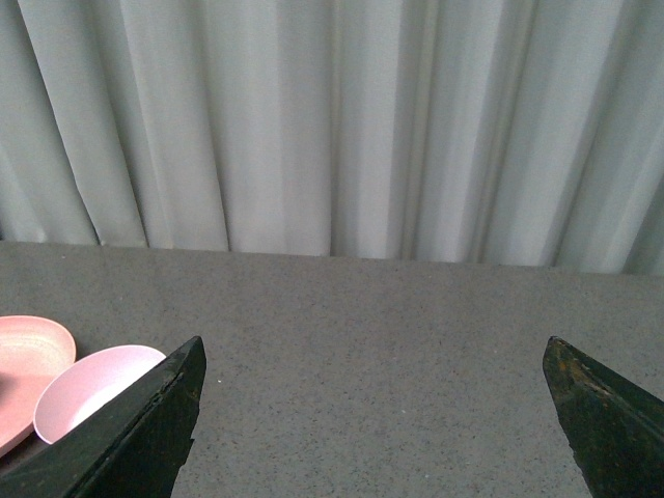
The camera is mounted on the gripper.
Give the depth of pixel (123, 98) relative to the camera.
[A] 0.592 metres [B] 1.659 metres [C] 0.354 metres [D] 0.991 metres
[A] 0.592 metres
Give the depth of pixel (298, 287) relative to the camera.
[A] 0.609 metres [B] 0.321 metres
[A] 0.609 metres
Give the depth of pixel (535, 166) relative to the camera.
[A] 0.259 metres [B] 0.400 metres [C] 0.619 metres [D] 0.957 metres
[C] 0.619 metres
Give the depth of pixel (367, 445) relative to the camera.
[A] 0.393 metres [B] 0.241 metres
[A] 0.393 metres
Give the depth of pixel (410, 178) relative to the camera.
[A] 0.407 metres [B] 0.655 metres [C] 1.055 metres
[B] 0.655 metres
